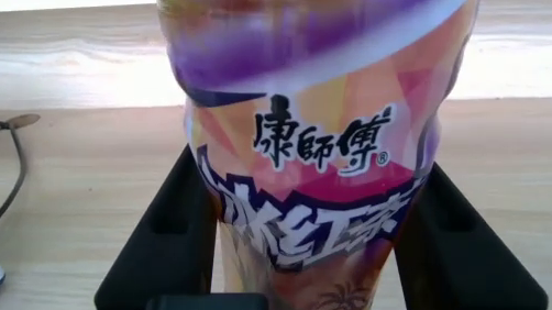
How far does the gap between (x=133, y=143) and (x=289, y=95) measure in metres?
0.420

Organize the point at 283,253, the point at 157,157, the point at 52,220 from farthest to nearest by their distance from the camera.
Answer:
the point at 157,157 → the point at 52,220 → the point at 283,253

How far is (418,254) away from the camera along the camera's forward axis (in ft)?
0.286

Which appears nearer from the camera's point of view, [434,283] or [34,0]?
[434,283]

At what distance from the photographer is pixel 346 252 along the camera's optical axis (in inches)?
3.48

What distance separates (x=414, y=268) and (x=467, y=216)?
0.018m

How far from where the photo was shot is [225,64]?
2.47 inches

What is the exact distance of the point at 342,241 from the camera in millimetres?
85

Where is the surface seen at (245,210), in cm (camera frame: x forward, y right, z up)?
(8.4, -0.7, -1.3)

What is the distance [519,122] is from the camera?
0.433 metres

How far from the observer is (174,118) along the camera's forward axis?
0.495 m

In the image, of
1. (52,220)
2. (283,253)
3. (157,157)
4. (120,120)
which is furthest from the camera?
(120,120)

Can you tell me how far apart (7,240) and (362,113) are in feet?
1.178

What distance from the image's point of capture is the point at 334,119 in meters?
0.066

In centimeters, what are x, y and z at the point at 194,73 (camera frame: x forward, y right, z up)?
(6.7, -1.5, 1.5)

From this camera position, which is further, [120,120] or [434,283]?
[120,120]

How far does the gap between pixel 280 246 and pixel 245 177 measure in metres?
0.021

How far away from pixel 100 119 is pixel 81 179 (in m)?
0.150

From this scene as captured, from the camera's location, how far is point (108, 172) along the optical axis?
394 millimetres

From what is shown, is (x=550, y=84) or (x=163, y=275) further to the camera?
(x=550, y=84)

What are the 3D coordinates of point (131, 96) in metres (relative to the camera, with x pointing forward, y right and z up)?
(0.528, -0.212, 0.087)

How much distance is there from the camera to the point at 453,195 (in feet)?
0.297

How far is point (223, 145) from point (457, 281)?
0.053m
